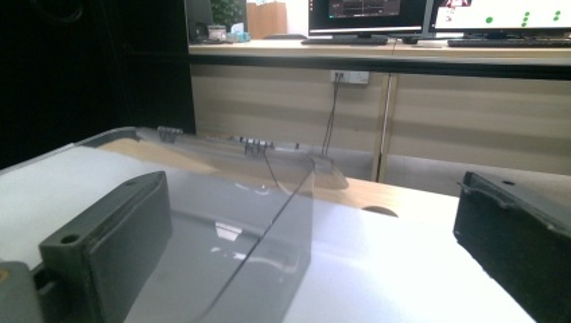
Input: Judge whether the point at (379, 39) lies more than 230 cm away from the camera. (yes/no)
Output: No.
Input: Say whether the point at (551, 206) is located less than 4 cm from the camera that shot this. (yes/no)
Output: No.
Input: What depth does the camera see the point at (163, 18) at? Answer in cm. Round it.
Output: Close to 120 cm.
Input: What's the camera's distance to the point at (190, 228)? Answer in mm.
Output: Depth: 317 mm.
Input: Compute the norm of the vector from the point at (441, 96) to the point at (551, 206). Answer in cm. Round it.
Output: About 137 cm.
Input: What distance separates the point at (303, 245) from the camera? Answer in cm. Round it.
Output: Looks like 23 cm.
